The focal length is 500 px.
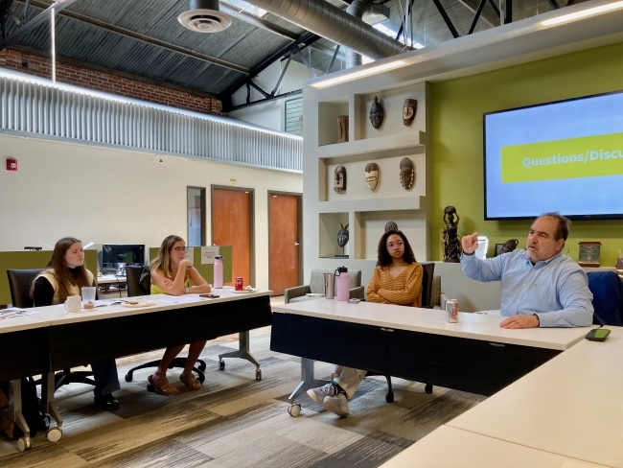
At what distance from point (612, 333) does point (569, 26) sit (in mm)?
2911

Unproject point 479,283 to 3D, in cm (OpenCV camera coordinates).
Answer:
(153, 45, 453)

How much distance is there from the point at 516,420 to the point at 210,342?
4615 mm

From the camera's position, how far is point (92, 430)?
2.96 m

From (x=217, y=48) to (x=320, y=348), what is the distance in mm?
6711

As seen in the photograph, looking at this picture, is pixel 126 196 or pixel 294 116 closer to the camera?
pixel 126 196

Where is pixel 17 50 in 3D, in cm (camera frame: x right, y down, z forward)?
(-405, -253, 684)

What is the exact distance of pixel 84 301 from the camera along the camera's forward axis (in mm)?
3053

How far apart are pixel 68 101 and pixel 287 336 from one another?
461 centimetres

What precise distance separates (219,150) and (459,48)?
416cm

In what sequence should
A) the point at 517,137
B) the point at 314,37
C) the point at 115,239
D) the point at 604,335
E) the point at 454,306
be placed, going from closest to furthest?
the point at 604,335, the point at 454,306, the point at 517,137, the point at 115,239, the point at 314,37

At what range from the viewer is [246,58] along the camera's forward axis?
865 cm

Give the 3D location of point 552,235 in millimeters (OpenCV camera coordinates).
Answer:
(1163, 7, 2396)

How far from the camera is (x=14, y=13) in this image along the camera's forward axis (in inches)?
247

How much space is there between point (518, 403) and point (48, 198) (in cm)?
610

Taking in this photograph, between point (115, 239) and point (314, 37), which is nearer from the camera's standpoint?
point (115, 239)

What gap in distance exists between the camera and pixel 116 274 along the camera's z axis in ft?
19.7

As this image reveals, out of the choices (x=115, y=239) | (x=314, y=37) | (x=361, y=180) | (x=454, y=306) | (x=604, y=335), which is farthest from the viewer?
(x=314, y=37)

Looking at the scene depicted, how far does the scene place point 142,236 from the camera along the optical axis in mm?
7000

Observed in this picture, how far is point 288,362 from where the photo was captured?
4512 mm

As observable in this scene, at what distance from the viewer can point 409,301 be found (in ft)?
11.3

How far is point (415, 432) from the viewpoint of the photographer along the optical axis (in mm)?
2873

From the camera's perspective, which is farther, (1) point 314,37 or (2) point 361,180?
(1) point 314,37
